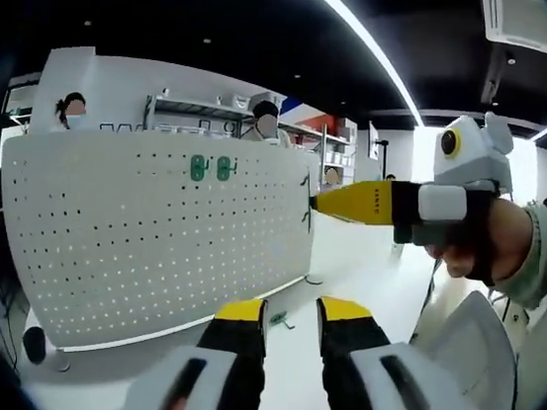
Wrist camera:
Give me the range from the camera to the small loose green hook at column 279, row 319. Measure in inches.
about 15.8in

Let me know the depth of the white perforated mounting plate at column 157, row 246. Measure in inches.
about 11.9in

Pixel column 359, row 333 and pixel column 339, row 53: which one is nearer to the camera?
pixel column 359, row 333

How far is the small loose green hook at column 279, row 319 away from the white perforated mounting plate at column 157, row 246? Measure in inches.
about 11.2in

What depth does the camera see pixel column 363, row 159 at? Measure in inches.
about 203.3in

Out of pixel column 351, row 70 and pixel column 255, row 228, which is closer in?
pixel column 255, row 228

